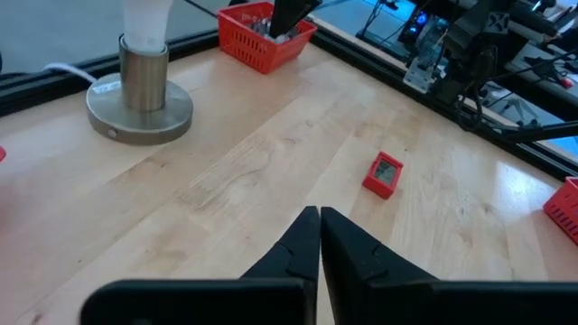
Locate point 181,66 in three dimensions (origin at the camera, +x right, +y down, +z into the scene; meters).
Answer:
(-0.149, -0.135, 0.396)

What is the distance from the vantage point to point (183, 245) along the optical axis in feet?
0.734

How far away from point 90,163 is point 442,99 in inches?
22.62

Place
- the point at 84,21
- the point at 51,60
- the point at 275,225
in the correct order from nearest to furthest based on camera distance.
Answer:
the point at 275,225 < the point at 51,60 < the point at 84,21

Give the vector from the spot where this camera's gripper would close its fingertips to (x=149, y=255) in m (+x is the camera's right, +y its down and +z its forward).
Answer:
(-0.113, 0.045, 0.100)

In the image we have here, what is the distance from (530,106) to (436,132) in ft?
1.770

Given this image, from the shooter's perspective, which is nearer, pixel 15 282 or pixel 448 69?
pixel 15 282

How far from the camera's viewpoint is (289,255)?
68 millimetres

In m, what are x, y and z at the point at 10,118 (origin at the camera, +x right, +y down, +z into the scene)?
(-0.243, -0.041, 0.251)

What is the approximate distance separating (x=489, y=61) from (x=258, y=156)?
446 mm

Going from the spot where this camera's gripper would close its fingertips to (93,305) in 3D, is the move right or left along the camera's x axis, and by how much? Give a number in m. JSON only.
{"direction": "left", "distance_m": 0.035}

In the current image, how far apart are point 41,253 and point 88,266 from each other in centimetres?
3.1

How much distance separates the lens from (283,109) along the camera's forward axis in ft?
1.315

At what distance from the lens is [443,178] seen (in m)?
0.408

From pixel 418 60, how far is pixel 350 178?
0.460 m

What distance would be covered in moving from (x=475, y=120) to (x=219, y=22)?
0.483 metres

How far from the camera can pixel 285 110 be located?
0.401m

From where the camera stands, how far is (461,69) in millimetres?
531

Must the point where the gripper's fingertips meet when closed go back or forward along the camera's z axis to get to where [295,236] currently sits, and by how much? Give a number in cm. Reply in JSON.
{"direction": "back", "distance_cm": 3.0}

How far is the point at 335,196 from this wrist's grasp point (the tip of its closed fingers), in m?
0.208

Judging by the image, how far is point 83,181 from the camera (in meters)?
0.232

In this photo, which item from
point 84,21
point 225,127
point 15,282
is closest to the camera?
point 15,282

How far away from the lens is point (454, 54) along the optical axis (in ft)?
1.726

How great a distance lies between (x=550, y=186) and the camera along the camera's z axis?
50.2 cm

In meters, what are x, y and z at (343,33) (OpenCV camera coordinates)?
(0.122, -0.308, 0.681)

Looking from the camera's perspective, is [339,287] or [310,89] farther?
[310,89]

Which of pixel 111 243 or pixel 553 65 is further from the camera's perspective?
pixel 553 65
